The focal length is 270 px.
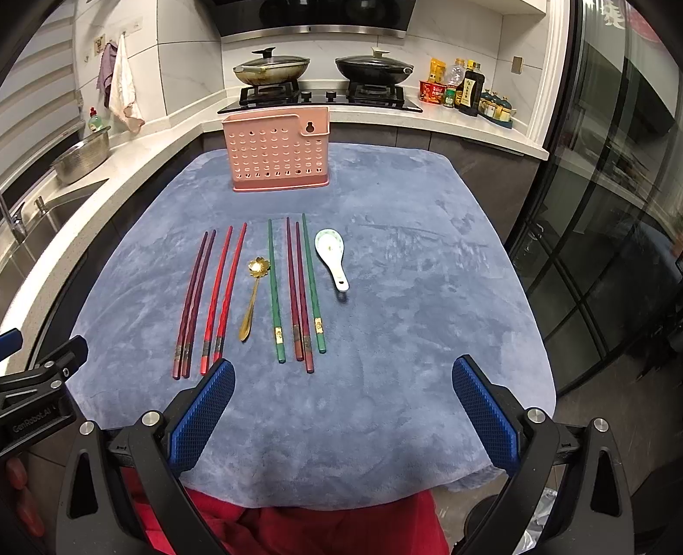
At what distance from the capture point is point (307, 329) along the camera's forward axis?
28.3cm

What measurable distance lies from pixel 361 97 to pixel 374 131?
0.783 ft

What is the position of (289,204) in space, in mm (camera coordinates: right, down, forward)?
(-89, -125, 444)

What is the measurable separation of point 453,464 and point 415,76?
1.523m

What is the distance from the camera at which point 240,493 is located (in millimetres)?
168

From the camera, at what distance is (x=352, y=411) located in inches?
8.90

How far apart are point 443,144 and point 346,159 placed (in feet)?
1.550

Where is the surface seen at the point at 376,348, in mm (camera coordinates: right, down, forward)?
(36, 74, 272)

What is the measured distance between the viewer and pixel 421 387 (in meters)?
0.241

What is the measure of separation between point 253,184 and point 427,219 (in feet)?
1.054

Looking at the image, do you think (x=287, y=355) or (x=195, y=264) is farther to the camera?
(x=195, y=264)

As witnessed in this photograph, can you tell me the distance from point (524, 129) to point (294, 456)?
1.363m

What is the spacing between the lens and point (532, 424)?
58 millimetres

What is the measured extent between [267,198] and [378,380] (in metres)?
0.366

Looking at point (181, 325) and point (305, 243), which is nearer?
point (181, 325)

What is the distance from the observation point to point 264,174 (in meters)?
0.454

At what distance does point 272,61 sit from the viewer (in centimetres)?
77.4

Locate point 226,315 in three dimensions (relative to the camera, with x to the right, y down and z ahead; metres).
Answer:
(-0.134, 0.044, 0.292)

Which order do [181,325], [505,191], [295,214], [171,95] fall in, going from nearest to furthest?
1. [181,325]
2. [295,214]
3. [171,95]
4. [505,191]

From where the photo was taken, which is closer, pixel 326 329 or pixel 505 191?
pixel 326 329

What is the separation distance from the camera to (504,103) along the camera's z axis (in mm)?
860

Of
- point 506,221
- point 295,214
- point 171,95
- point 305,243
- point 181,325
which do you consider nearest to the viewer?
point 181,325

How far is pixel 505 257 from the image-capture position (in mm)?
377
